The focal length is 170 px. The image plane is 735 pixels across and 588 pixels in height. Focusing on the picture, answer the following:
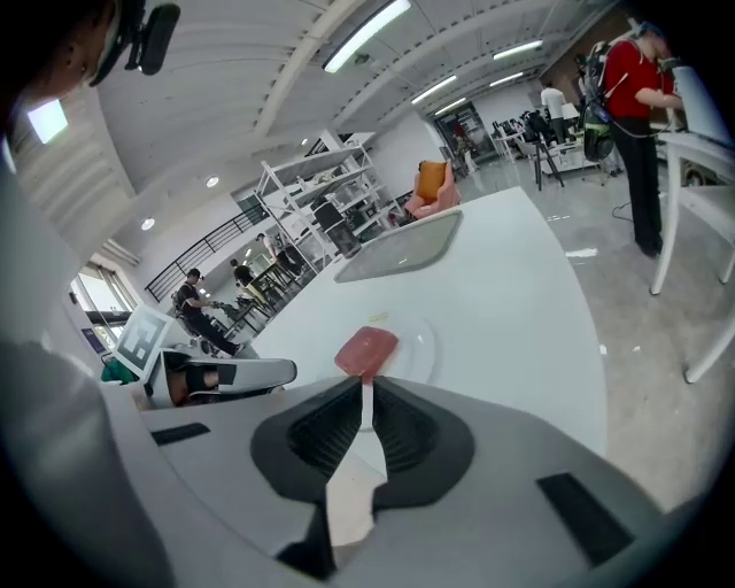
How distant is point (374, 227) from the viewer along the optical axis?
3719 mm

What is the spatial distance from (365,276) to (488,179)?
453.2cm

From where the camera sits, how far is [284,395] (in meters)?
0.077

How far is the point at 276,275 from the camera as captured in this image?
13.601ft

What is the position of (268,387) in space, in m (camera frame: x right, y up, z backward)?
(-0.093, -0.092, -0.139)

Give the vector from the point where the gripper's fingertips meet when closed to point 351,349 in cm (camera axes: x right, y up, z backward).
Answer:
(-1.1, -1.8, -9.4)

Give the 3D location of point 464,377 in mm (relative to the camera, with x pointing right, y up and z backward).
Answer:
(81, -73, -125)

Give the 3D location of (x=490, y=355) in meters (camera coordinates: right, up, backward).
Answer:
(0.105, -0.056, -0.125)

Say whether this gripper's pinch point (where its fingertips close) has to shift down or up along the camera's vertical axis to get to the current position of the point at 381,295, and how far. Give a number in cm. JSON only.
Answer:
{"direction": "up", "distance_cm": 4.2}

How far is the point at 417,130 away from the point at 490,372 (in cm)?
650.7

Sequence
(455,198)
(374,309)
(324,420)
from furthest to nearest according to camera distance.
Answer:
1. (455,198)
2. (374,309)
3. (324,420)

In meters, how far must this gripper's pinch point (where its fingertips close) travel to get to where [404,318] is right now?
0.124

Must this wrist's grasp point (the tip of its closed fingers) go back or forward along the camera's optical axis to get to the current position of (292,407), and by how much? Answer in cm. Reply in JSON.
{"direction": "back", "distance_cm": 3.7}

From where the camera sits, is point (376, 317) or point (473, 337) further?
point (376, 317)

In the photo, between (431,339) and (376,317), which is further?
(376,317)

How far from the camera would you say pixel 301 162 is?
1912mm

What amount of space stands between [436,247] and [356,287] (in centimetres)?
19.8

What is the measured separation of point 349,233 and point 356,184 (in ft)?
7.816

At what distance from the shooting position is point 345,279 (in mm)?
480

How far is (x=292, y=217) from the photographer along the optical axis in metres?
2.237

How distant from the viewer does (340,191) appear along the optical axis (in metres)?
2.418

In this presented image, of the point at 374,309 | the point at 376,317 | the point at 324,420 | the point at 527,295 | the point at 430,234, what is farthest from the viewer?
the point at 430,234

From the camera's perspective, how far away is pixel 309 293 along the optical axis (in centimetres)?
62.6

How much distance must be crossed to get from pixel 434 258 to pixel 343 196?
8.505 ft

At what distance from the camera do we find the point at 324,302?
1.503ft

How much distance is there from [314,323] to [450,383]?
326 millimetres

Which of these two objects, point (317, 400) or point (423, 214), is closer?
point (317, 400)
